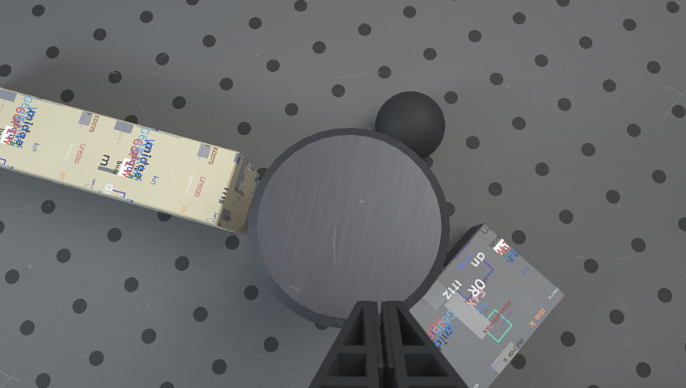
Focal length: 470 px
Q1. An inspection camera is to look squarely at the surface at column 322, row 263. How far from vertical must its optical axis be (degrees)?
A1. 0 degrees

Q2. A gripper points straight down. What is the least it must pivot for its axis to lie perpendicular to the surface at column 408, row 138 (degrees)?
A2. 37 degrees

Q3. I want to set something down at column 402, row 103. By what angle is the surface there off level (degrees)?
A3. 30 degrees

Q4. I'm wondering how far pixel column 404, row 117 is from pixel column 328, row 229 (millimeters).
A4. 104 mm

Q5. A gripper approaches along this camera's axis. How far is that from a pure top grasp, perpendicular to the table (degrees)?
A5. 10 degrees

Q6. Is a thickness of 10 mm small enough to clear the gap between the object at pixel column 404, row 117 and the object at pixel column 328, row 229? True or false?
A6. True

